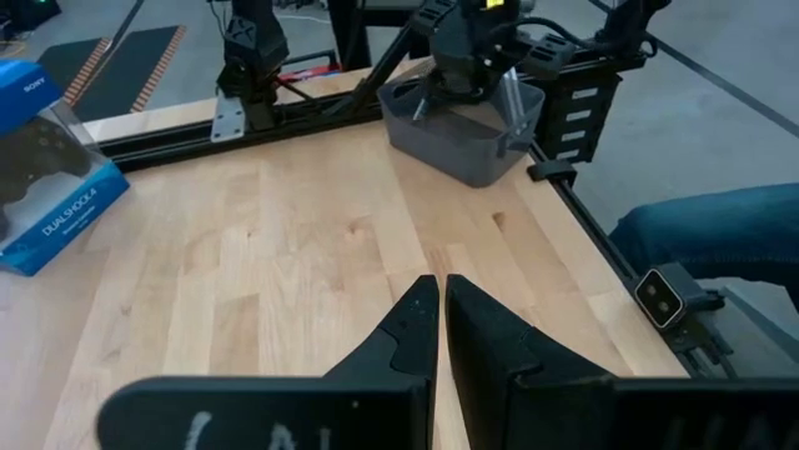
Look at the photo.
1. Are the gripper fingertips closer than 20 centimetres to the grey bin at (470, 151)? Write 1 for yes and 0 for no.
0
